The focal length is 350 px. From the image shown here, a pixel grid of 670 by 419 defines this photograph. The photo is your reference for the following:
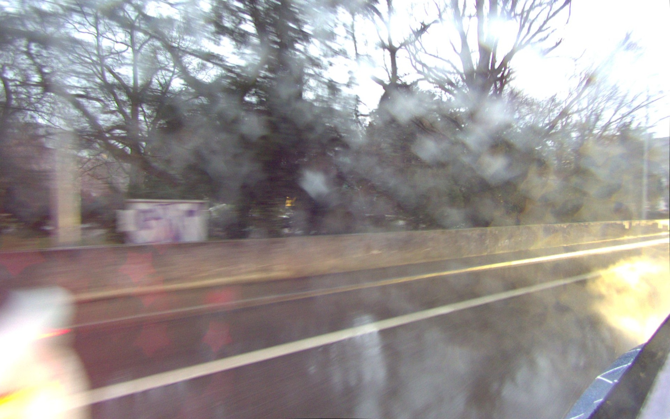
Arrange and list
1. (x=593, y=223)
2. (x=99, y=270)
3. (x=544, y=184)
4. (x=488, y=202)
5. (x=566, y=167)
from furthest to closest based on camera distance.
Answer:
1. (x=566, y=167)
2. (x=544, y=184)
3. (x=593, y=223)
4. (x=488, y=202)
5. (x=99, y=270)

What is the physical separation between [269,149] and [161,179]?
5.66m

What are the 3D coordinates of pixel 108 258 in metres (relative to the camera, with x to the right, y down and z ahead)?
(-3.39, 0.77, 5.27)

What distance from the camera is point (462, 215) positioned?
1131 centimetres

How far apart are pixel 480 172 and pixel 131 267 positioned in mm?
11085

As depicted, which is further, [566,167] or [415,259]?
[566,167]

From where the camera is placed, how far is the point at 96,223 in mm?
9521

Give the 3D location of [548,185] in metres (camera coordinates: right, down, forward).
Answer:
(9.42, -0.83, 15.00)

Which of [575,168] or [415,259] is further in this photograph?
[575,168]

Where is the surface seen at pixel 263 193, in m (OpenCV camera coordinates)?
(-1.49, -0.25, 7.71)

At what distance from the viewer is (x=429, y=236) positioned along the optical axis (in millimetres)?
9092

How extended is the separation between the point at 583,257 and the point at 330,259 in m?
11.9

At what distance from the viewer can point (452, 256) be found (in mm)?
9667

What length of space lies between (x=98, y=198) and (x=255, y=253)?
7.71 meters

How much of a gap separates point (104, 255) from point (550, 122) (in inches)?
737

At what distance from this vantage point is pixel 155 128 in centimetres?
744

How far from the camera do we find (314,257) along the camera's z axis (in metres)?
7.23

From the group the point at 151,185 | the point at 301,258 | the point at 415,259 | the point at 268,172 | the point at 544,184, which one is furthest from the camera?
the point at 544,184

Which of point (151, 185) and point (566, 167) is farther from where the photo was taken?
point (566, 167)

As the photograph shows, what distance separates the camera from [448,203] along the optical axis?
11.0 metres

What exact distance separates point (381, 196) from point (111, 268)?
7575mm

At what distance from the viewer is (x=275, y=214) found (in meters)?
7.89

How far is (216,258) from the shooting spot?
242 inches
